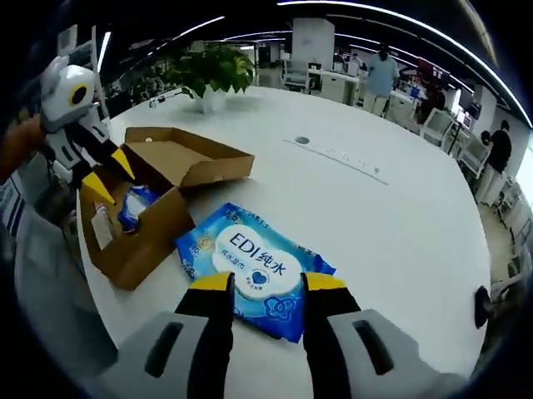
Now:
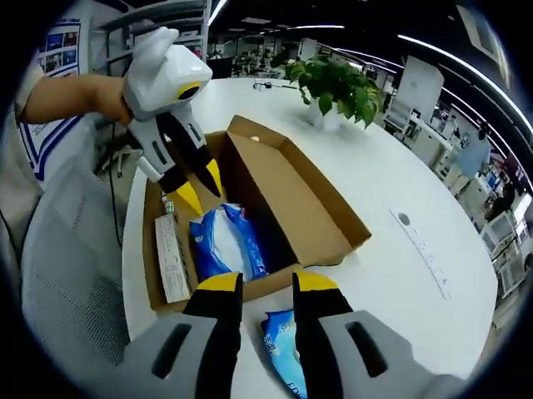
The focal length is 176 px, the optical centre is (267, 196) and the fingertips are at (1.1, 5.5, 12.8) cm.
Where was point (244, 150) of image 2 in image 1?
[140, 150]
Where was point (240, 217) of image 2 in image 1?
[145, 192]
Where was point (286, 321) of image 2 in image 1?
[194, 243]
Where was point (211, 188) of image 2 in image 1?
[119, 174]
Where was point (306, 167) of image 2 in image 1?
[194, 141]
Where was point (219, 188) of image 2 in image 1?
[127, 170]
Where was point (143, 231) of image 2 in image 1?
[84, 230]
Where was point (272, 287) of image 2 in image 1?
[169, 216]
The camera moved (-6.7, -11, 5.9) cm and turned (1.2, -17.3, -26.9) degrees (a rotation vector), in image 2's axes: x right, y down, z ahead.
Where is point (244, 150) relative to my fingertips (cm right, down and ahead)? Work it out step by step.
Same point in image 1: (140, 150)
Lens distortion: too large to triangulate
Depth ≈ 29.9 cm
Right of the camera ≈ -4.0 cm
Down from the camera ≈ -8.0 cm
Offset = (right, down, depth) - fingertips = (-4.0, -8.0, 29.9) - (1.1, 5.5, 12.8) = (-5.1, -13.5, 17.1) cm
Is that point where the fingertips would close? no
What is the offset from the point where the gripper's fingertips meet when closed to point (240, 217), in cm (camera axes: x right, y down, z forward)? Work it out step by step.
Same point in image 1: (145, 192)
Lens distortion: too large to triangulate
Depth ≈ 24.9 cm
Right of the camera = (x - centre x) * depth / focal length = (240 - 267) * 24.9 / 176 = -3.8 cm
Down from the camera = (y - centre y) * depth / focal length = (217 - 196) * 24.9 / 176 = 3.0 cm
Offset = (right, down, depth) - fingertips = (-3.8, 3.0, 24.9) - (1.1, 5.5, 12.8) = (-4.9, -2.5, 12.1) cm
Is that point where the fingertips would close? no
